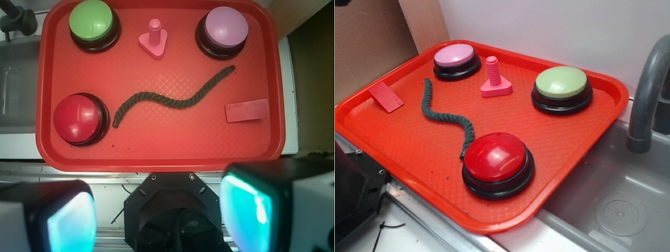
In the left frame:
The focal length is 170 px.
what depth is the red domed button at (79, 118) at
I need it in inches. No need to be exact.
I'd estimate 10 inches.
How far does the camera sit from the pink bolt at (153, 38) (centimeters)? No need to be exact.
That's 27 centimeters.
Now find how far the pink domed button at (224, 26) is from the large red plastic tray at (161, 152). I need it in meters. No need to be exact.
approx 0.22 meters
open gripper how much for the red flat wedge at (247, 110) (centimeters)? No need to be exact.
Looks like 3 centimeters.
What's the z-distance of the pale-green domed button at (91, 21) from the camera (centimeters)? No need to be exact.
Roughly 26 centimeters.
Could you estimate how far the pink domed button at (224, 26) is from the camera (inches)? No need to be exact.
About 10 inches from the camera.
